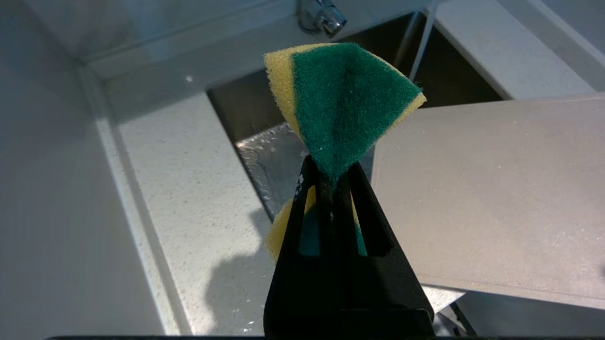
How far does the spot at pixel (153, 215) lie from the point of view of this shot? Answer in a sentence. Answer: Its depth is about 472 mm.
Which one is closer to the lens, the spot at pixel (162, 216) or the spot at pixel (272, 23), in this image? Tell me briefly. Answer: the spot at pixel (162, 216)
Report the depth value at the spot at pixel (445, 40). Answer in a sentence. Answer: It's about 671 mm away.
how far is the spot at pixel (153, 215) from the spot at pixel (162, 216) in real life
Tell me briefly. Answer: Around 15 mm, point to point.
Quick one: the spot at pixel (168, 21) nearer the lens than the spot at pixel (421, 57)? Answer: yes
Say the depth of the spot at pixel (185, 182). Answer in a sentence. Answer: That's 497 mm.
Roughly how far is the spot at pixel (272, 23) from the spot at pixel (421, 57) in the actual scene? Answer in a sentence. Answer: The distance is about 370 mm.
